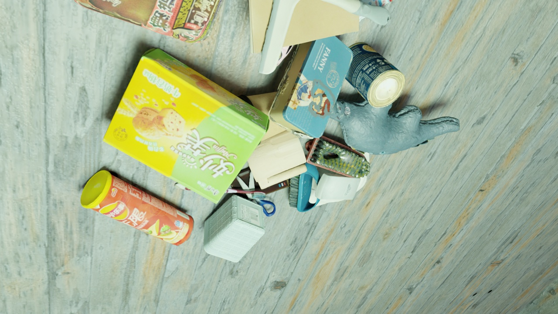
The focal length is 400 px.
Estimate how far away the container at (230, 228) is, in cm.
84.9
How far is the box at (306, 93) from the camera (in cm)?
67.2
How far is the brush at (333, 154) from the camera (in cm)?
85.0
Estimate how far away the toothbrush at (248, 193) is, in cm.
81.5
